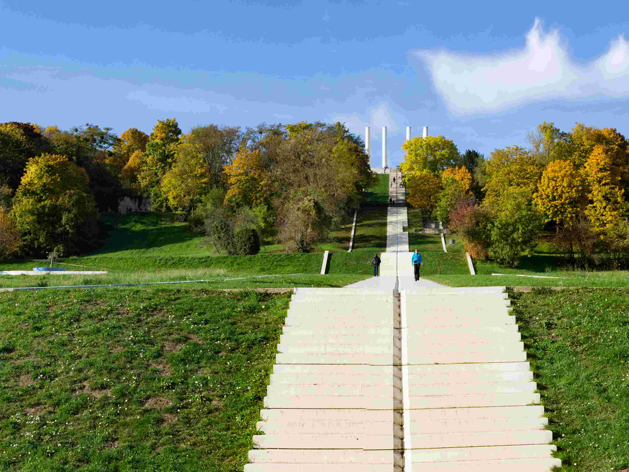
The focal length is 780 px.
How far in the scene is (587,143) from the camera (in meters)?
63.2

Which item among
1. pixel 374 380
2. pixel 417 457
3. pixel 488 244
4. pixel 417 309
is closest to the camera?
pixel 417 457

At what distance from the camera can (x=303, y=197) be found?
54.6 meters

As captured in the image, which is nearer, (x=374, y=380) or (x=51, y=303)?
(x=374, y=380)

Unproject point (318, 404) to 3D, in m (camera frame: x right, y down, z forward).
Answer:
(0.11, 3.14, 14.66)

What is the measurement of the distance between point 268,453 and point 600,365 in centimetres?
682

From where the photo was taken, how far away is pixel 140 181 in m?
73.4

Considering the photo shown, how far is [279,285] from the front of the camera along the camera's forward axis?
67.5 feet

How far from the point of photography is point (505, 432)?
13.4m

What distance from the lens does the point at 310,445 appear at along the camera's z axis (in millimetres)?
13508

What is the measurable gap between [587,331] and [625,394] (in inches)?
111

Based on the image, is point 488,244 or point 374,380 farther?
point 488,244

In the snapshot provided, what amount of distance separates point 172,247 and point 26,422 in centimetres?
4369

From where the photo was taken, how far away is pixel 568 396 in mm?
14244

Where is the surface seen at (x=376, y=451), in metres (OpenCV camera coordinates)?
(1.07, 3.62, 13.14)

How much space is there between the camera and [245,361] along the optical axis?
1631 cm

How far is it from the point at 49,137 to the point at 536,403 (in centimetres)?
7705

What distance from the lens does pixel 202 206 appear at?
60.8m

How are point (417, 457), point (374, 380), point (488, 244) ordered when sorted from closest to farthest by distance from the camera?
point (417, 457)
point (374, 380)
point (488, 244)

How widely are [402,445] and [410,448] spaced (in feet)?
0.69

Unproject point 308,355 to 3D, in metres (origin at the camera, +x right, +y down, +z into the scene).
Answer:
(-0.08, 2.50, 16.45)

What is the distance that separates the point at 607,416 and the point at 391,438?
390cm
